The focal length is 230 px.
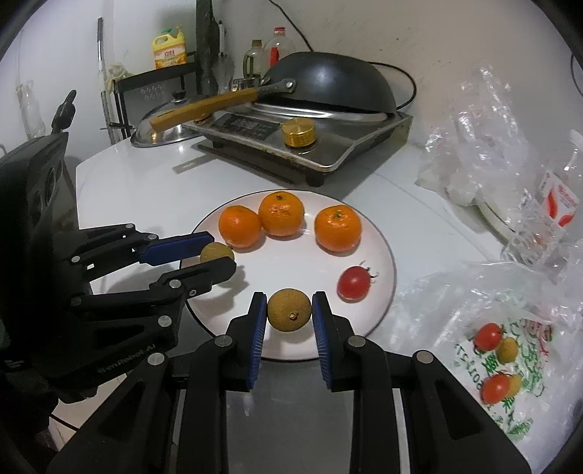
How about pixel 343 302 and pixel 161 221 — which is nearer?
pixel 343 302

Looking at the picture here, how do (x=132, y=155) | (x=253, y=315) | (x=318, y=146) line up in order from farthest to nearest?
1. (x=132, y=155)
2. (x=318, y=146)
3. (x=253, y=315)

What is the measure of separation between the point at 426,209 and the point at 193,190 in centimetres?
33.9

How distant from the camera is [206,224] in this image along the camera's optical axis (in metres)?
0.199

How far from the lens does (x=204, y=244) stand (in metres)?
0.165

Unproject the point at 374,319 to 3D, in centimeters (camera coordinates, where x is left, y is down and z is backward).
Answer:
(-5.7, 5.6, -14.1)

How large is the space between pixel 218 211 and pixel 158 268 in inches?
3.28

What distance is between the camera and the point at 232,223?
18.7 centimetres

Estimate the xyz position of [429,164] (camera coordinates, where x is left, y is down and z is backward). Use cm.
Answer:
(-22.5, -11.7, -30.6)

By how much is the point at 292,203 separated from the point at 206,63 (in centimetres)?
94.9

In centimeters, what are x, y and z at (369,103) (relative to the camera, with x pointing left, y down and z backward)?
(-13.9, -23.5, -33.3)

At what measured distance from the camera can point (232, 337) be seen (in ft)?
0.258

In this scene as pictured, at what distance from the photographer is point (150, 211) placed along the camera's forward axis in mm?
258

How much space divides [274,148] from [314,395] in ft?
0.816

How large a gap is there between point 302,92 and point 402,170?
228 millimetres

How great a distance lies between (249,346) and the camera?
0.254 ft

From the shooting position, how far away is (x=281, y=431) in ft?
0.349

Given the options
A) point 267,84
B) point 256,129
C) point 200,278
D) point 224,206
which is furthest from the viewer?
point 267,84

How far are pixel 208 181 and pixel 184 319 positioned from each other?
8.40 inches

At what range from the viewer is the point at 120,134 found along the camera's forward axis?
0.846 meters

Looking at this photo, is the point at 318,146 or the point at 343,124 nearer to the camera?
the point at 318,146

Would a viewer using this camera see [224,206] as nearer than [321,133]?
Yes

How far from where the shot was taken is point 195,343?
147mm
